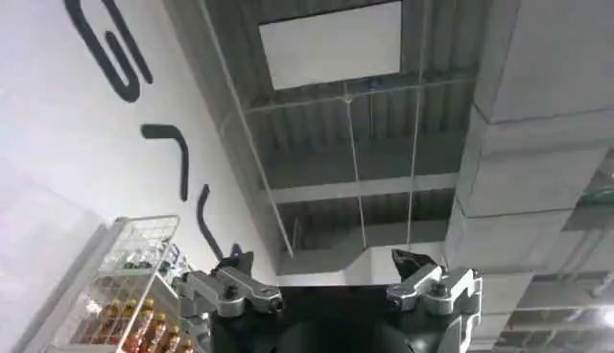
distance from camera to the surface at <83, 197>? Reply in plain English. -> I'd say 1.27 m.
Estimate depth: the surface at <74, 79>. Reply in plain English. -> Maybe 1.26 m.
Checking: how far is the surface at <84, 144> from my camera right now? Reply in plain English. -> The camera is 1.29 m from the surface at <84, 144>.
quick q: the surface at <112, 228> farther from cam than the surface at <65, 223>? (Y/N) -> Y
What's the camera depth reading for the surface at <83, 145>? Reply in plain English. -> Looks like 1.29 m.
